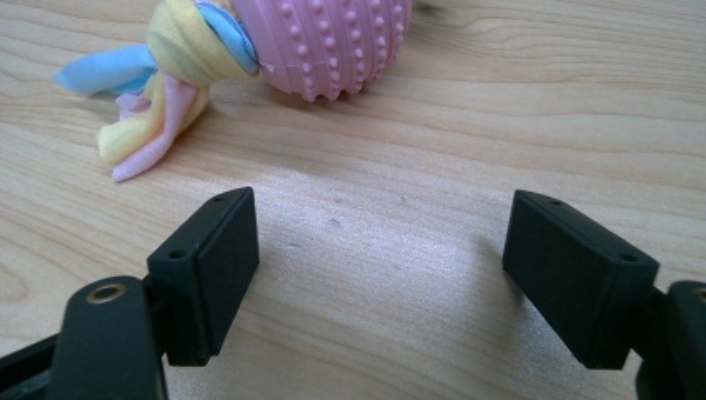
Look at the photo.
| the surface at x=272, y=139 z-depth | 4.9 inches |
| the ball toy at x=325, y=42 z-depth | 3.8 inches |
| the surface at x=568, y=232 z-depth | 2.7 inches |
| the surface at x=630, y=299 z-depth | 2.4 inches |
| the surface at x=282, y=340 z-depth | 3.7 inches |
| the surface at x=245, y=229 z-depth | 3.2 inches |
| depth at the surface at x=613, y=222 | 4.3 inches |
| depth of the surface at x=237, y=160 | 4.7 inches |
